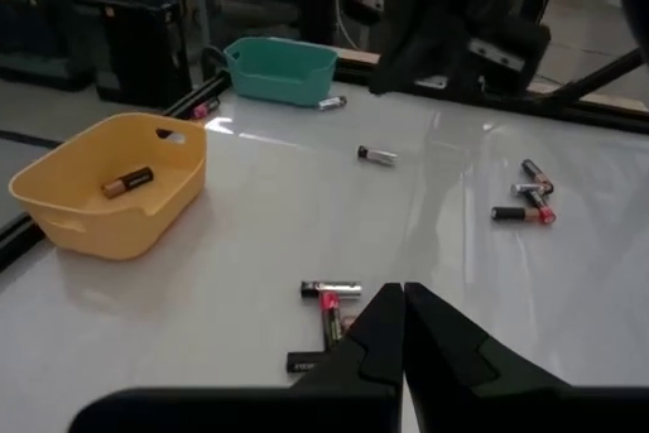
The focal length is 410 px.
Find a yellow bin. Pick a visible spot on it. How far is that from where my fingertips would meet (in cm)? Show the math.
Where the fingertips would meet: at (400, 302), depth ≈ 11.0 cm
Yellow bin: at (126, 183), depth ≈ 39.9 cm
Forward = object depth − fingertip depth = 39.9 − 11.0 = 28.9 cm
Right of the fingertips ≈ -24.2 cm
Down from the fingertips ≈ -6.6 cm
Straight-line distance = √(forward² + right² + down²) = √(28.9² + (-24.2)² + (-6.6)²) = 38.3 cm
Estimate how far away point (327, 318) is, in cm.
30.2
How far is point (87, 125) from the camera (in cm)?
209.7
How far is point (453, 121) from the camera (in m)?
0.618
